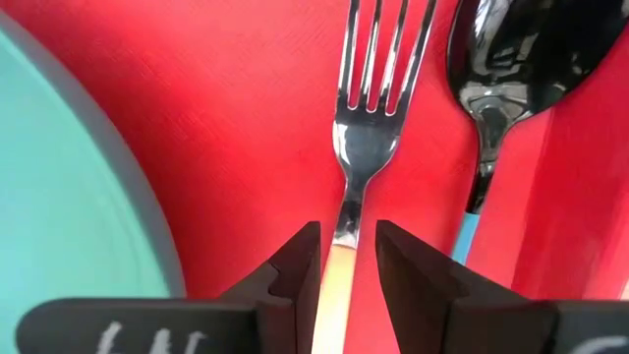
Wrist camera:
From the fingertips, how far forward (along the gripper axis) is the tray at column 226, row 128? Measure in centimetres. Moving straight along its axis, the tool tip reaches the level of the tray at column 226, row 128 after 1.9 centimetres.
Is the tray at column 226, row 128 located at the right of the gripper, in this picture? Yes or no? no
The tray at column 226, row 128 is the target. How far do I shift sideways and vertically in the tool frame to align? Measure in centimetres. The alignment correction needed for the tray at column 226, row 128 in the tool frame is 4.3 centimetres to the left and 3.2 centimetres up.
